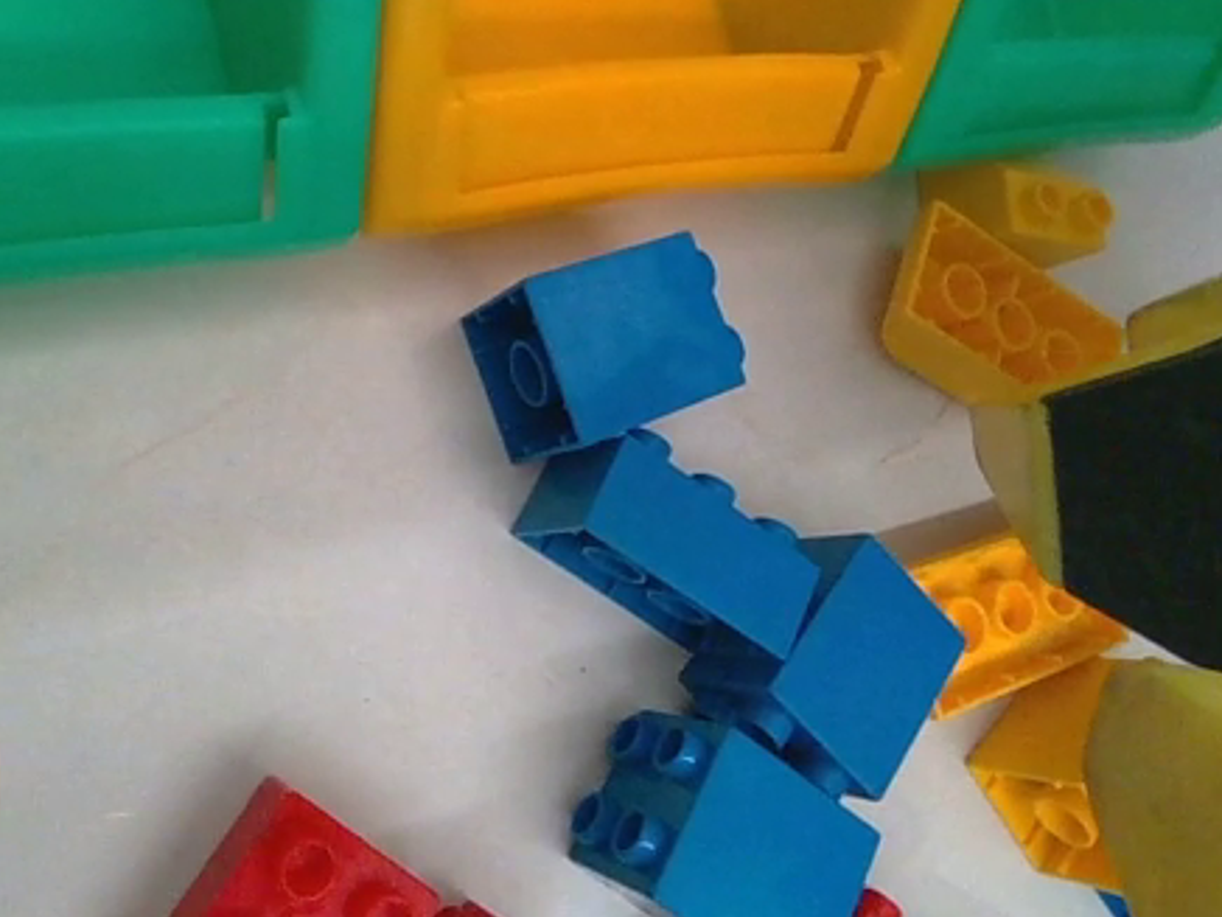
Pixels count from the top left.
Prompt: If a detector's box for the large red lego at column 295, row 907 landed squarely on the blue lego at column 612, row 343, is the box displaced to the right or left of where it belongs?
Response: right

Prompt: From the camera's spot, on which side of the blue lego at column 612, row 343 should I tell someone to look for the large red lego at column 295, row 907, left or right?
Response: left

